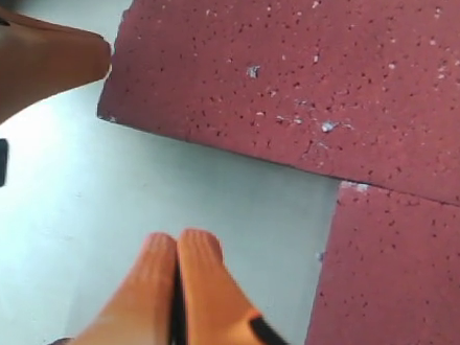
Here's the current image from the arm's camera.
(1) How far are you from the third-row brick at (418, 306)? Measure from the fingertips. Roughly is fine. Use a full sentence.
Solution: The Euclidean distance from the gripper fingertips to the third-row brick at (418, 306) is 13 cm.
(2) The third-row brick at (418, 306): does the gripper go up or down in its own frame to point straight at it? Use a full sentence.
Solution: To aim directly at the third-row brick at (418, 306), the end effector must shift, in its own frame, down.
